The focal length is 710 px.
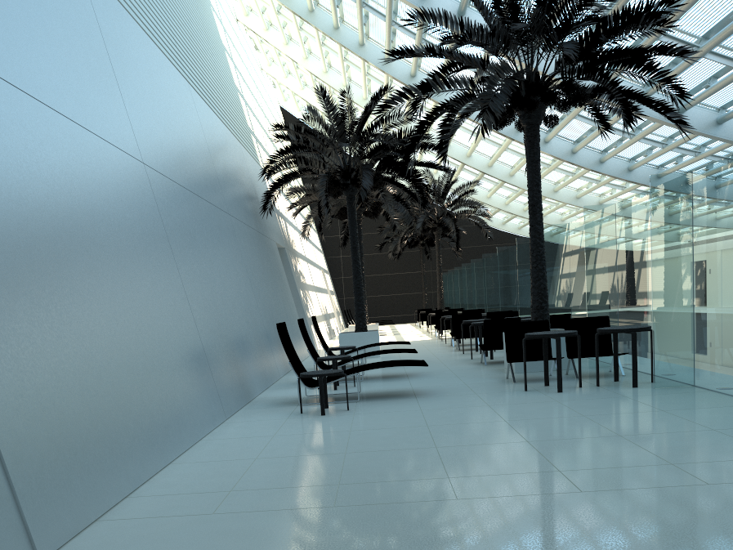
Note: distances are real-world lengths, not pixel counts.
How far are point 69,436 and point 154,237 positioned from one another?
3.97 metres

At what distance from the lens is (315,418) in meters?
8.48

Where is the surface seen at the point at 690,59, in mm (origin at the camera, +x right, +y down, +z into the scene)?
(4584, -2996, 10861)

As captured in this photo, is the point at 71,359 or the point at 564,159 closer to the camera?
the point at 71,359

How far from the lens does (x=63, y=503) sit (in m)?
4.26

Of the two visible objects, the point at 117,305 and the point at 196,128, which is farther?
the point at 196,128

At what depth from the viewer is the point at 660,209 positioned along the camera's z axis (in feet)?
29.8

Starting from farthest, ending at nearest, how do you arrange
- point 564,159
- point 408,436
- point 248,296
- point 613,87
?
point 564,159, point 248,296, point 613,87, point 408,436

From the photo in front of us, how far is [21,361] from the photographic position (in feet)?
14.5

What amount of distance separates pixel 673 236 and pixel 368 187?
28.0ft

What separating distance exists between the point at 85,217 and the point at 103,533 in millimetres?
3066

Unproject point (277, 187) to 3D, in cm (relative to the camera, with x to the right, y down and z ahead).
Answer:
(-218, -208, 1795)

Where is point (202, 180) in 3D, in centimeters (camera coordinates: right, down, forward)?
(-276, -156, 1235)

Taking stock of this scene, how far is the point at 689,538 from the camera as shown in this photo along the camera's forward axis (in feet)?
11.7

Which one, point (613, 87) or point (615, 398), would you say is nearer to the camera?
point (615, 398)

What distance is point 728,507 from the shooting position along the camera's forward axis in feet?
13.3

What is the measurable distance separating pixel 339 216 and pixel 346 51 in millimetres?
7074

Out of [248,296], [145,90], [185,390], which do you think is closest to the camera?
[185,390]

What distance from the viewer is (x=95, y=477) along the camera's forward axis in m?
4.80

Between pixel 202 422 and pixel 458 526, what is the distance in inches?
175

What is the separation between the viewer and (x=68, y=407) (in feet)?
15.7

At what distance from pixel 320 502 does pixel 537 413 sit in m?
3.72

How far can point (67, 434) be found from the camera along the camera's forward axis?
15.2 feet
